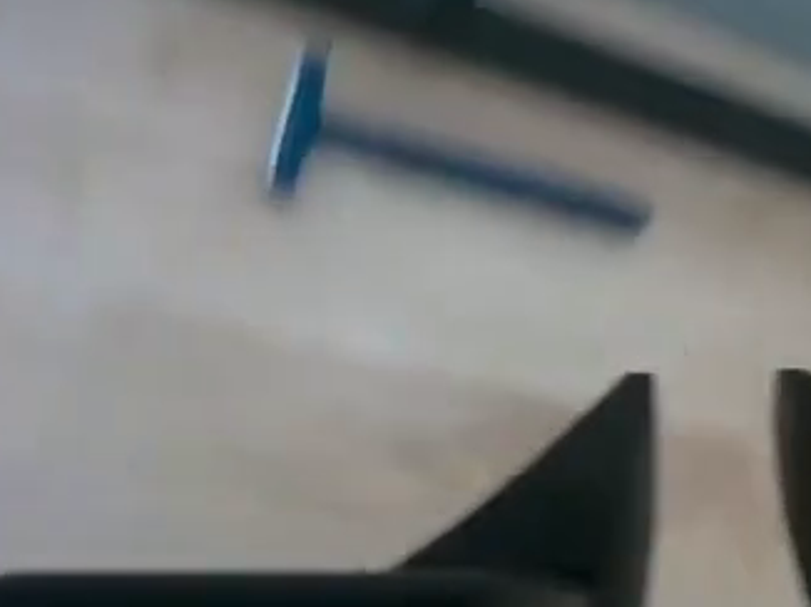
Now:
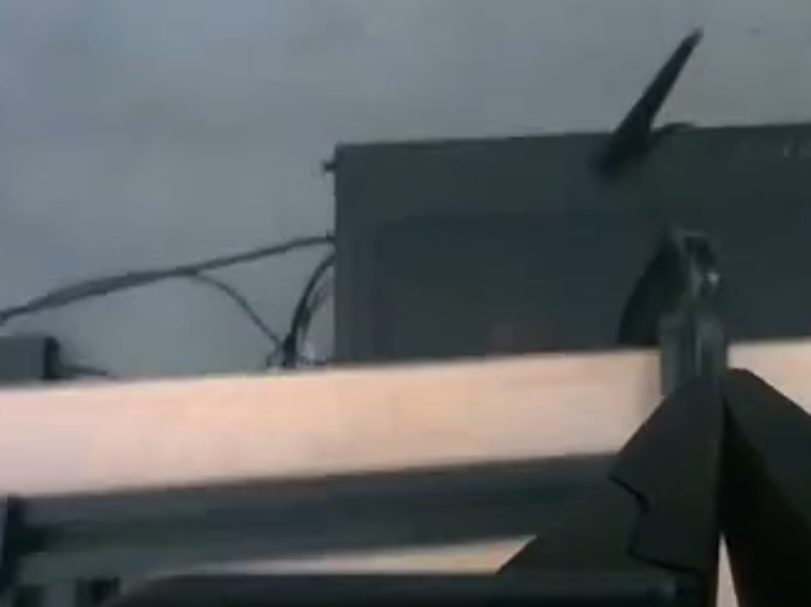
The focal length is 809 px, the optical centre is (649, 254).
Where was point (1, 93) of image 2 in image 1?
out of view
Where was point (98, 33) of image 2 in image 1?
out of view
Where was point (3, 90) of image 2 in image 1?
out of view
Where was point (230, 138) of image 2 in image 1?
out of view
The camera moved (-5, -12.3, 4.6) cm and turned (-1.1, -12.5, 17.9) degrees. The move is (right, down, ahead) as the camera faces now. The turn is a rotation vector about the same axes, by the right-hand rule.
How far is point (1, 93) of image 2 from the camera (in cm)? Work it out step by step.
Same point in image 1: out of view, so can't triangulate
Estimated depth ≈ 109.4 cm
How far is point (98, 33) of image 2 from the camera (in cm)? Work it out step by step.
Same point in image 1: out of view, so can't triangulate
Estimated depth ≈ 114.3 cm
